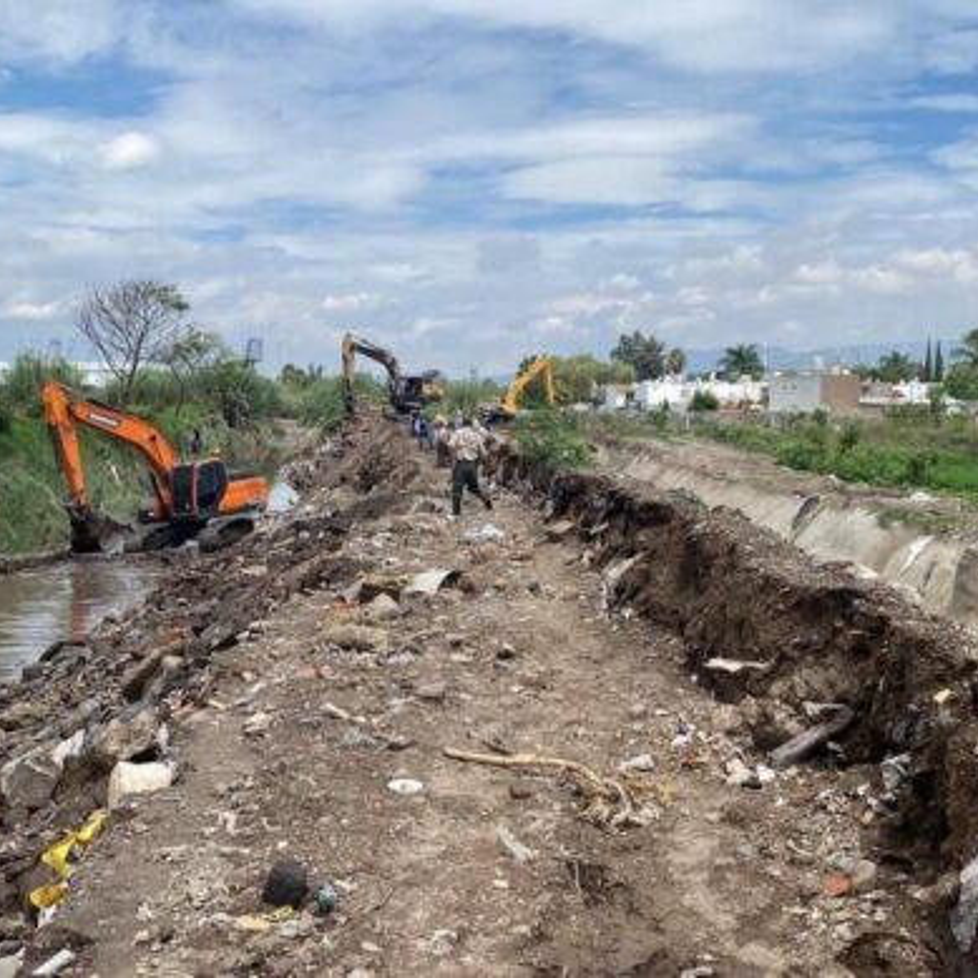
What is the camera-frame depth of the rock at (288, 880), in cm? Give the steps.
Opposite edges: (262, 885), (310, 885)
Actual size across the line of sight ~ 21.1 cm
Size in pixels = 310 - 262 = 48 px
Focal length ~ 1410 px
Distance = focal length * actual size / size in pixels = 1410 * 21.1 / 48 = 619.8 cm
